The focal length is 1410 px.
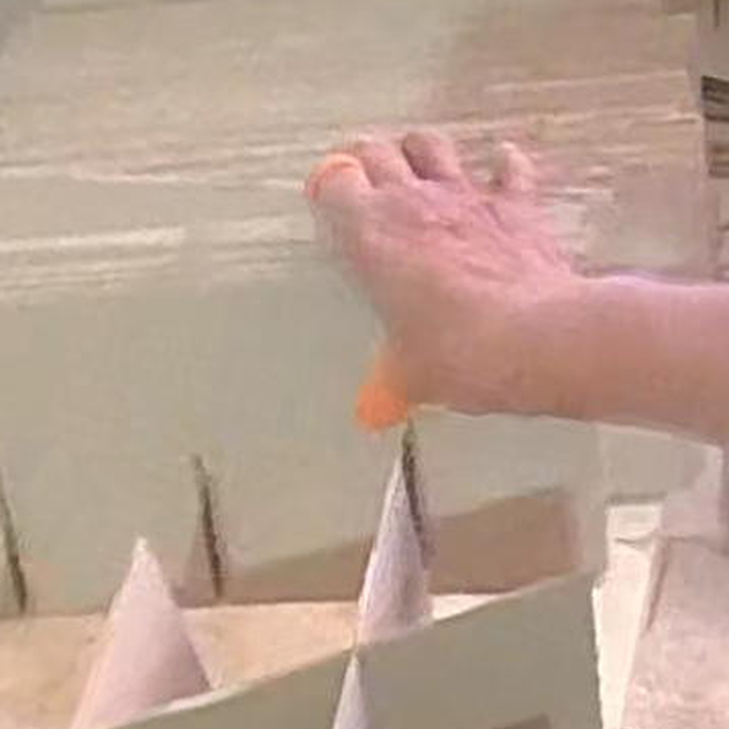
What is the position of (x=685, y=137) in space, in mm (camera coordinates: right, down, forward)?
(135, -96, 591)

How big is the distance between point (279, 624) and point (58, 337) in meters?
0.145

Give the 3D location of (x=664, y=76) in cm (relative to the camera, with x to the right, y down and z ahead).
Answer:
(13.2, -12.6, 61.6)

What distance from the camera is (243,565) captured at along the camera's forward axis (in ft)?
1.880

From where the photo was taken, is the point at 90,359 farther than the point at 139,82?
No

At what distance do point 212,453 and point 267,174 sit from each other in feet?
0.402

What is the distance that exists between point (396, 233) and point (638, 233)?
13.8 cm

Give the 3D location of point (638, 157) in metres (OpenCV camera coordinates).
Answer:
(0.114, -0.086, 0.586)

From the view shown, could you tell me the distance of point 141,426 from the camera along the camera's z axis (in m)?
0.570

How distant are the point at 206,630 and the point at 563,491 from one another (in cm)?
15.6

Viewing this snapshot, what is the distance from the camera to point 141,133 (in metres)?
0.638

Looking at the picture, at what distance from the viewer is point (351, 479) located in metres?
0.555

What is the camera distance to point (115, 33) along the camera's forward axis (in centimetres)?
68.9

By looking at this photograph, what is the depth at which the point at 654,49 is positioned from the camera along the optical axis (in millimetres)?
629

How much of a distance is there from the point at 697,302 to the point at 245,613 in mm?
243

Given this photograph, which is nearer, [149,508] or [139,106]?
[149,508]

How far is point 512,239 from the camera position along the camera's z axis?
484 millimetres

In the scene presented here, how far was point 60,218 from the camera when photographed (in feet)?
1.988

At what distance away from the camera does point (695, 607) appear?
2.183 ft

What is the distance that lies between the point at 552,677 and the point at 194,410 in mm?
199
